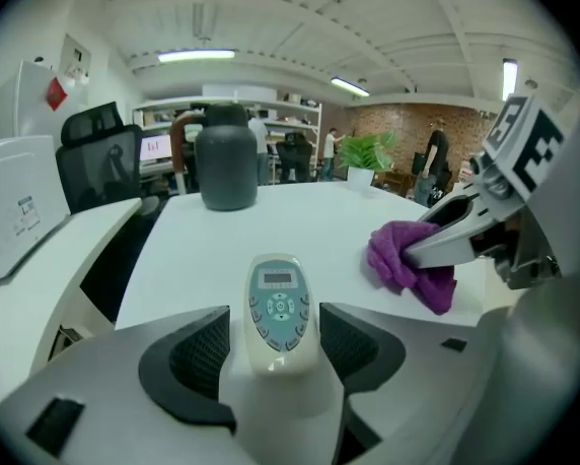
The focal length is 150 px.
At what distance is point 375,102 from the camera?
9.967 ft

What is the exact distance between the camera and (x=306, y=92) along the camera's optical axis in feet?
10.252

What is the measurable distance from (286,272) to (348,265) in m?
0.093

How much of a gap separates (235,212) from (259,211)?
50 mm

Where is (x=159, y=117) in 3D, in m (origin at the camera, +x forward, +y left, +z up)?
(1.955, 2.530, 2.293)

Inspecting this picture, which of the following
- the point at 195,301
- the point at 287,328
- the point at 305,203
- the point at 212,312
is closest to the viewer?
the point at 212,312

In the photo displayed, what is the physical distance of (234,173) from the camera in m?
0.272

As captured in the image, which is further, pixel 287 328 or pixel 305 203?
pixel 305 203

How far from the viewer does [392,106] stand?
2822mm

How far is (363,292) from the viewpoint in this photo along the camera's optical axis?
0.503 ft

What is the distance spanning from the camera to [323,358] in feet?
0.313

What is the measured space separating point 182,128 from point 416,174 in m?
4.093

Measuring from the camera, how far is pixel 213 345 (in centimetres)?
6.4

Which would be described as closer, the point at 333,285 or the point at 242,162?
the point at 333,285

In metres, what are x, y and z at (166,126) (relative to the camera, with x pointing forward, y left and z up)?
(1.837, 2.101, 1.850)

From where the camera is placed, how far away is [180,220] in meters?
0.265

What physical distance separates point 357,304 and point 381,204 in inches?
15.51

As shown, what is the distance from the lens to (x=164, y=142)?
5.628ft

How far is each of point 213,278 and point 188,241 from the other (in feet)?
0.328

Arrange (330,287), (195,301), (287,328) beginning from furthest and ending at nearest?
(330,287)
(195,301)
(287,328)

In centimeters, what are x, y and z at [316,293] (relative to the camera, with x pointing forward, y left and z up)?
(15.1, -2.8, -6.3)

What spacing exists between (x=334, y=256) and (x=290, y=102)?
3.716 m

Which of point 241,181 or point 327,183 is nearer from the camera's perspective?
point 241,181
